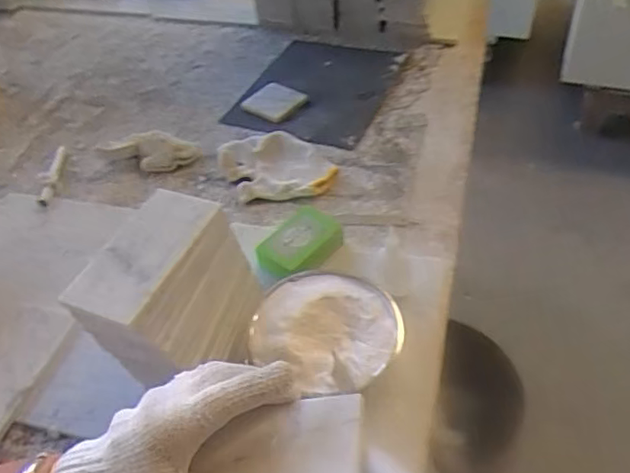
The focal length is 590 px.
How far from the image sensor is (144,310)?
1.558 ft

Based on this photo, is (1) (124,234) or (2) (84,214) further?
(2) (84,214)

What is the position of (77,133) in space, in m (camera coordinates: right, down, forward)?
(-0.342, -0.148, 0.843)

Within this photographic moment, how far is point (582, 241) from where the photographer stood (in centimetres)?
167.9

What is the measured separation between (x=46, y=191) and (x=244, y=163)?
0.845 ft

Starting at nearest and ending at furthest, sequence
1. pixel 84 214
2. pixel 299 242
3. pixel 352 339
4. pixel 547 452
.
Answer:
pixel 352 339
pixel 299 242
pixel 84 214
pixel 547 452

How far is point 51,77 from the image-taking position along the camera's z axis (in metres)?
0.973

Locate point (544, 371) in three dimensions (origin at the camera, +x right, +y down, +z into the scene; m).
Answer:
(0.591, 0.348, 1.510)

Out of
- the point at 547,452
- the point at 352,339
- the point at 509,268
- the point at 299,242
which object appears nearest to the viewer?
the point at 352,339

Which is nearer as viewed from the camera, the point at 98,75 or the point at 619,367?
the point at 98,75

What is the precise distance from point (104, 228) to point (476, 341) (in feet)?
2.429

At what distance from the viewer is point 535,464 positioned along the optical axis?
4.508 ft

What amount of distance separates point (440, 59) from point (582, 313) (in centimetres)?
93.4

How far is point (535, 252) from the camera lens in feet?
5.505

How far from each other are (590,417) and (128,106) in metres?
1.265

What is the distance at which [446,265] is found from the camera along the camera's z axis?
0.687m

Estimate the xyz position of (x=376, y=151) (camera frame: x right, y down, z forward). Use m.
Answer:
(0.086, -0.118, 0.817)

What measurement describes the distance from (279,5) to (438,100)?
0.301 meters

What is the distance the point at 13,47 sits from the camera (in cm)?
100.4

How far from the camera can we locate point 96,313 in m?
0.472

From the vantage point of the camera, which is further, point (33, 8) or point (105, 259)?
point (33, 8)

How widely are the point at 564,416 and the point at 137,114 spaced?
1.219 m

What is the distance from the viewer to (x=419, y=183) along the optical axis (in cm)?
77.4
